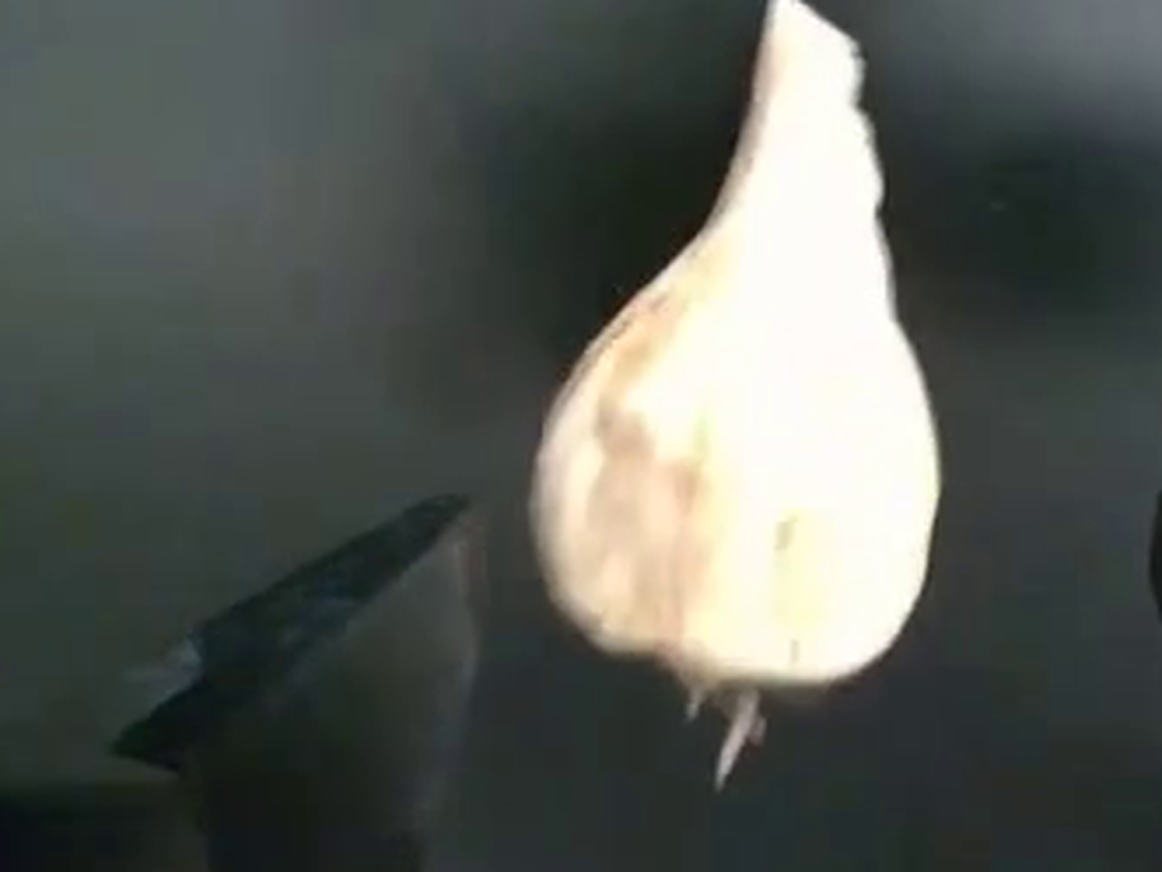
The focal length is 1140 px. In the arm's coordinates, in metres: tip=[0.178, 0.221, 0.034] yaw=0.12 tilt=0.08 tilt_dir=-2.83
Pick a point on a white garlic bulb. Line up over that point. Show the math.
White garlic bulb: pixel (747, 467)
Where the gripper would land: (841, 526)
Offset right in the image ≈ -0.009 m
Offset up in the image ≈ 0.006 m
Image right, in the arm's axes = (cos(yaw), sin(yaw)) = (cos(0.12), sin(0.12)) = (0.993, 0.120)
Image up, in the arm's axes = (-sin(yaw), cos(yaw)) = (-0.120, 0.993)
Move = offset right × image right + offset up × image up = -0.009 × (0.993, 0.120) + 0.006 × (-0.120, 0.993) = (-0.010, 0.005) m
Goal = tip + move = (0.178, 0.221) + (-0.010, 0.005) = (0.168, 0.226) m
Length of the move = √((-0.010)² + 0.005²) = 0.011 m
Already lined up (within 0.02 m)? 0.011 < 0.02, so yes
